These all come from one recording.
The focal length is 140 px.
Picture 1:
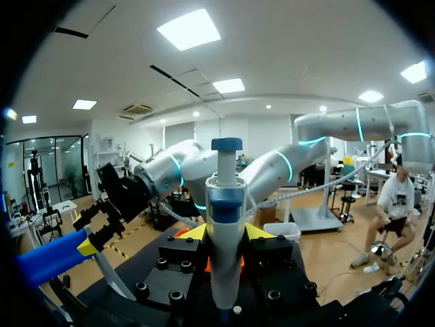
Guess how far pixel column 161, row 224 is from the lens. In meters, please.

~2.19 meters

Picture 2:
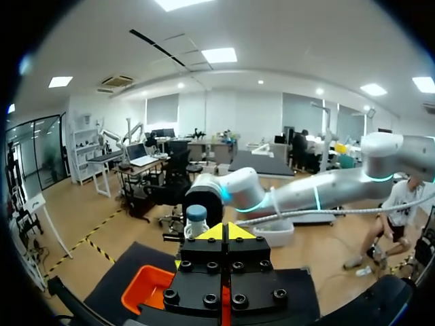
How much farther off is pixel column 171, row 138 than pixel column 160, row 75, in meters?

~2.21 meters

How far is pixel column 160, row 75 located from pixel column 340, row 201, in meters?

~4.09 meters

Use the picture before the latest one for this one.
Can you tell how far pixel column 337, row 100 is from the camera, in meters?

~2.69 meters

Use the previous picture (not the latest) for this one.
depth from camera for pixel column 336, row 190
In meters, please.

~3.35 meters

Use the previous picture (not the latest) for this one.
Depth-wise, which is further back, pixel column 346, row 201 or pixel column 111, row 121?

pixel column 111, row 121

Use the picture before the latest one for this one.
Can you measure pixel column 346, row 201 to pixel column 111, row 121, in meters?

~6.51 meters

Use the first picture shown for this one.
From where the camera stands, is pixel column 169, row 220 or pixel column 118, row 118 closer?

pixel column 169, row 220

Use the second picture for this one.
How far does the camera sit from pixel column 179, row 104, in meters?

~4.82 meters

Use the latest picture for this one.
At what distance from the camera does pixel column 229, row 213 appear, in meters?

~2.05 meters

